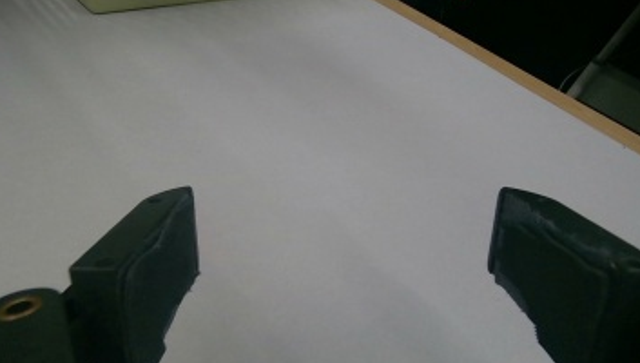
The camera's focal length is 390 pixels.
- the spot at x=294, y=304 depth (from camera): 7 inches
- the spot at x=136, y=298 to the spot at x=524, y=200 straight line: 3 inches
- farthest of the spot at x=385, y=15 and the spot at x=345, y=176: the spot at x=385, y=15
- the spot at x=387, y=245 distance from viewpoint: 8 inches
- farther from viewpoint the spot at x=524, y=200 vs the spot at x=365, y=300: the spot at x=365, y=300
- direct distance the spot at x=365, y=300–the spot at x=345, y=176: 3 inches
